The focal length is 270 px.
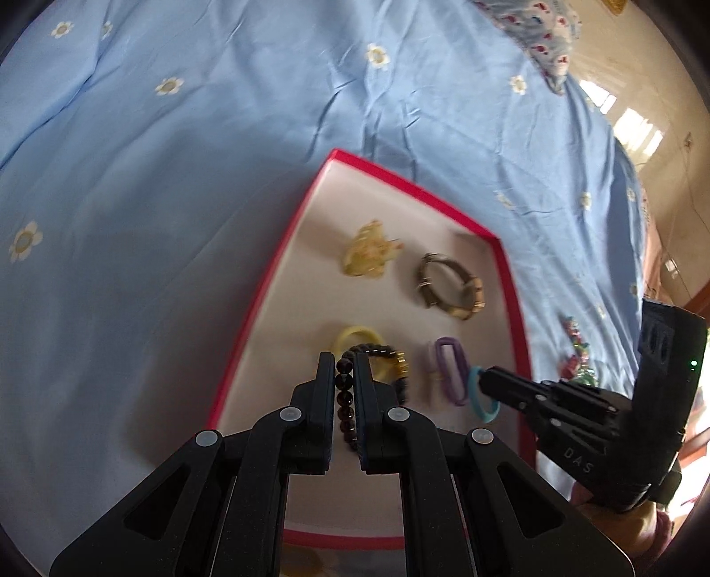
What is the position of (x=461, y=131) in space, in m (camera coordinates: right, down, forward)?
(0.215, -0.289, 0.400)

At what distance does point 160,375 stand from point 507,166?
1.939ft

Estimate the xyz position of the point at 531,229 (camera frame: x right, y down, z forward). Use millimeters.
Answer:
(323, -106, 377)

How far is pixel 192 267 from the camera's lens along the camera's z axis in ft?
0.47

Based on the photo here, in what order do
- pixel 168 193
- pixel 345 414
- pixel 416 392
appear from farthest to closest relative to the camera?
pixel 168 193 → pixel 416 392 → pixel 345 414

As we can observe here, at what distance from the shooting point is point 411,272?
0.22 meters

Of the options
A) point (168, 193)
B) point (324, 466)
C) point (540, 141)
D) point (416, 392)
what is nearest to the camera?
point (324, 466)

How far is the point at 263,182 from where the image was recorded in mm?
217

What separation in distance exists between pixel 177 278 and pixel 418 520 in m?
0.16

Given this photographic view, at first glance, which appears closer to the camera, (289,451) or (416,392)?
(289,451)

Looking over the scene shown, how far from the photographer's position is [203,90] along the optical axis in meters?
0.28

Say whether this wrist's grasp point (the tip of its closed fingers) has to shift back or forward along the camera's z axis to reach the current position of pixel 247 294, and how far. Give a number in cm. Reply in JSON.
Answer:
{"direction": "forward", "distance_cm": 2.1}

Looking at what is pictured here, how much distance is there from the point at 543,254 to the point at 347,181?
33.9 centimetres

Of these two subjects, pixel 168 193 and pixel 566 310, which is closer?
pixel 168 193

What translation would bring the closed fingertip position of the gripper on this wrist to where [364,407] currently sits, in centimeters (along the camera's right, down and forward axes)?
(0.7, 0.3, -4.8)

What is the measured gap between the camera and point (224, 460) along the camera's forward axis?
6.1cm

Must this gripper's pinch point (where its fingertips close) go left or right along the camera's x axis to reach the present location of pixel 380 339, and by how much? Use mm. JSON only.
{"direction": "right", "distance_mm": 24}

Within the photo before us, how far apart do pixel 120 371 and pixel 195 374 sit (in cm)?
4.4

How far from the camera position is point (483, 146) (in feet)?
1.35

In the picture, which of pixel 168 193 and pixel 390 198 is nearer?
pixel 168 193

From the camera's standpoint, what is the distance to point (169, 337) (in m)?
0.12

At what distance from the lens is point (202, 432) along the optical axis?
65 mm

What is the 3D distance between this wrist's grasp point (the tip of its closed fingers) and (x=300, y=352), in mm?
31

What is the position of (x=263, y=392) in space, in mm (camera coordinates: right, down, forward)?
(-41, 52, 131)

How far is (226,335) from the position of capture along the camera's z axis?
134 mm

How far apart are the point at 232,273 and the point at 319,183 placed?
12.4cm

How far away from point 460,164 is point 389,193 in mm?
233
